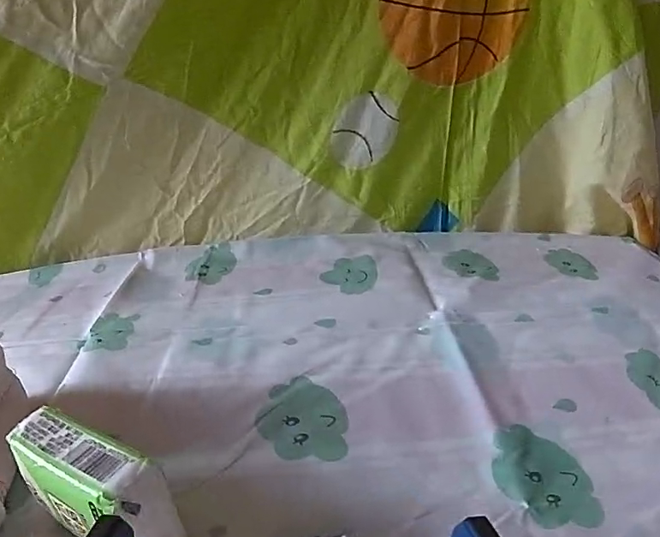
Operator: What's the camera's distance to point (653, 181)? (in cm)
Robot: Approximately 42.8 cm.
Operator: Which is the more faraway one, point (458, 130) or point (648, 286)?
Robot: Point (458, 130), it's more distant.
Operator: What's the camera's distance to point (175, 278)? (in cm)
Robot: Looks like 42.3 cm.
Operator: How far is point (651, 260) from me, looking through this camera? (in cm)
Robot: That's 42.4 cm.
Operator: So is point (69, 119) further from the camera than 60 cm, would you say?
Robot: no
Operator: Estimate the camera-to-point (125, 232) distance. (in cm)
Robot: Somewhere near 48.6 cm.
